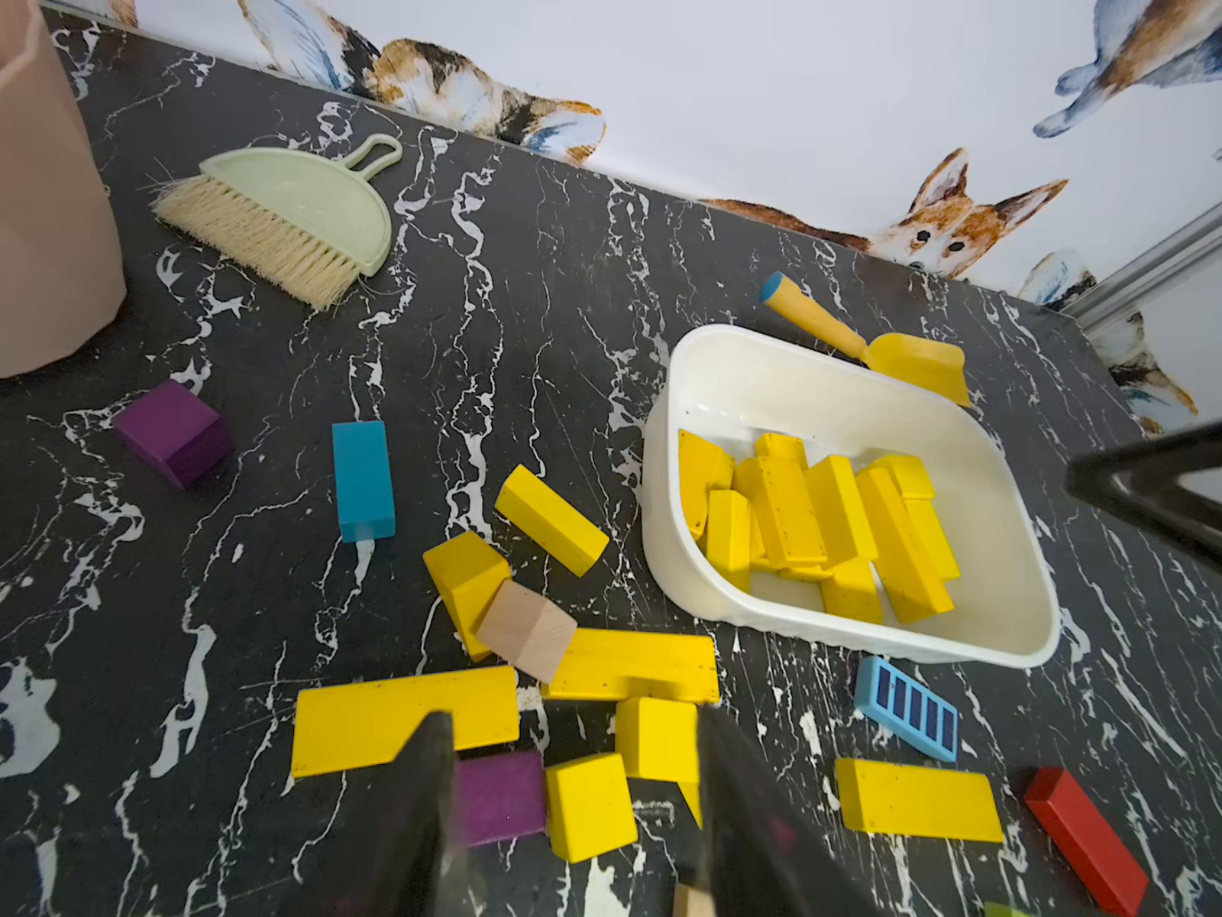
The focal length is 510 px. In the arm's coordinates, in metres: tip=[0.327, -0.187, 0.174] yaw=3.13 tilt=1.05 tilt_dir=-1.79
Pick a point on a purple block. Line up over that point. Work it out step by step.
Purple block: pixel (500, 797)
Going straight down, the gripper lands at: (457, 761)
Gap right in the image ≈ 0.017 m
Gap up in the image ≈ -0.013 m
Image right, in the arm's axes = (cos(yaw), sin(yaw)) = (cos(3.13), sin(3.13)) = (-1.000, 0.012)
Image up, in the arm's axes = (-sin(yaw), cos(yaw)) = (-0.012, -1.000)
Move = gap right · image right + gap up · image up = 0.017 · (-1.000, 0.012) + (-0.013) · (-0.012, -1.000) = (-0.017, 0.013) m
Target = tip + move = (0.327, -0.187) + (-0.017, 0.013) = (0.310, -0.174) m
Length of the move = √((-0.017)² + 0.013²) = 0.021 m
Lined up before moving (within 0.02 m)? 0.021 ≥ 0.02, so no
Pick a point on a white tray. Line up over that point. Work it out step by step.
White tray: pixel (735, 382)
Going straight down, the gripper lands at: (457, 761)
Gap right in the image ≈ 0.150 m
Gap up in the image ≈ 0.202 m
Image right, in the arm's axes = (cos(yaw), sin(yaw)) = (cos(3.13), sin(3.13)) = (-1.000, 0.012)
Image up, in the arm's axes = (-sin(yaw), cos(yaw)) = (-0.012, -1.000)
Move = gap right · image right + gap up · image up = 0.150 · (-1.000, 0.012) + 0.202 · (-0.012, -1.000) = (-0.152, -0.200) m
Target = tip + move = (0.327, -0.187) + (-0.152, -0.200) = (0.175, -0.387) m
Length of the move = √((-0.152)² + (-0.200)²) = 0.251 m
Lined up before moving (within 0.02 m)? 0.251 ≥ 0.02, so no
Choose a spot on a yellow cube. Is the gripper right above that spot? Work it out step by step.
Yellow cube: pixel (586, 807)
Going straight down, the gripper lands at: (457, 761)
Gap right in the image ≈ 0.049 m
Gap up in the image ≈ -0.015 m
Image right, in the arm's axes = (cos(yaw), sin(yaw)) = (cos(3.13), sin(3.13)) = (-1.000, 0.012)
Image up, in the arm's axes = (-sin(yaw), cos(yaw)) = (-0.012, -1.000)
Move = gap right · image right + gap up · image up = 0.049 · (-1.000, 0.012) + (-0.015) · (-0.012, -1.000) = (-0.049, 0.016) m
Target = tip + move = (0.327, -0.187) + (-0.049, 0.016) = (0.278, -0.171) m
Length of the move = √((-0.049)² + 0.016²) = 0.052 m
Lined up (within 0.02 m)? 0.052 ≥ 0.02, so no
